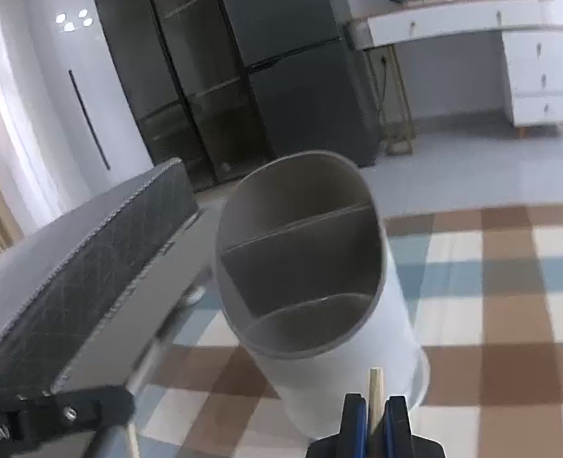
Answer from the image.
the dark fridge at (290,26) z-depth ... 1.62m
farther target (the spot at pixel (48,207), the holder at (316,272)) ... the spot at pixel (48,207)
estimated 3D distance, the spot at pixel (174,161) to the chopstick at (374,386) ... 1.19m
distance the holder at (316,272) to the dark fridge at (290,26) ... 1.67m
farther from lens, the spot at pixel (520,264) or the chopstick at (374,386) ... the spot at pixel (520,264)
